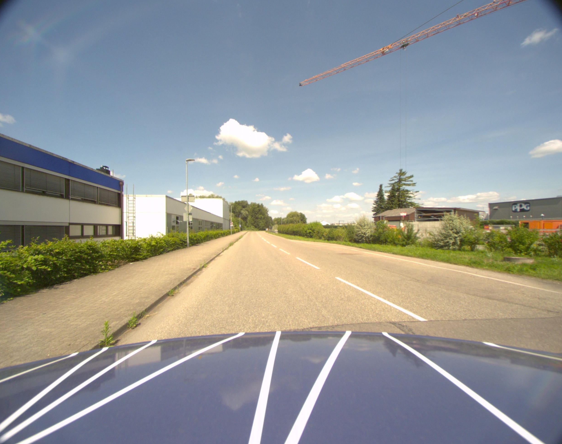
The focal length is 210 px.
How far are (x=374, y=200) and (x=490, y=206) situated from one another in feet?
157

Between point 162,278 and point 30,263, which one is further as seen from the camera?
point 162,278

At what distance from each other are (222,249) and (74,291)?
10.3 metres

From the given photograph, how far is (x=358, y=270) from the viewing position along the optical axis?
823 cm

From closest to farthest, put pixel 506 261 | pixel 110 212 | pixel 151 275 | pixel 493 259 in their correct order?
pixel 151 275
pixel 506 261
pixel 493 259
pixel 110 212

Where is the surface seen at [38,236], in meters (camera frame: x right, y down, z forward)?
(-12.88, 0.80, 10.83)

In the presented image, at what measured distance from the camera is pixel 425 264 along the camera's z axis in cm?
975

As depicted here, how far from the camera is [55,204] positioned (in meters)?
11.7

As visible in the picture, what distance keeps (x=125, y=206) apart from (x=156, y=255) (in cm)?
1035

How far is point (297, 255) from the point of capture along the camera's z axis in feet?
40.9

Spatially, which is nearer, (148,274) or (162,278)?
(162,278)

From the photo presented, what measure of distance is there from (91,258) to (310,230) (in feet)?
84.1

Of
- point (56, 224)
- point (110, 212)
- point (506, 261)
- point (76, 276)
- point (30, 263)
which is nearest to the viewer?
point (30, 263)

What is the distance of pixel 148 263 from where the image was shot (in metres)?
9.03

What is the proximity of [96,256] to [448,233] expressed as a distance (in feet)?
60.5

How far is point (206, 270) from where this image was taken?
8.41 meters

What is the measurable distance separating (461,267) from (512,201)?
306ft

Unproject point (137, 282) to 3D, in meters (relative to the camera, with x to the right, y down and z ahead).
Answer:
(-4.30, 1.81, 6.10)

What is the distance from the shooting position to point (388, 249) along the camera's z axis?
47.4 feet

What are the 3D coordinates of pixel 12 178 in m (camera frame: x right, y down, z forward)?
(-12.76, -2.06, 9.76)

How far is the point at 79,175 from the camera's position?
13.4m

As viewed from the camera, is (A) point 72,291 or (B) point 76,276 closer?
(A) point 72,291

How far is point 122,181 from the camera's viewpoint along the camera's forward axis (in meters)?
17.9
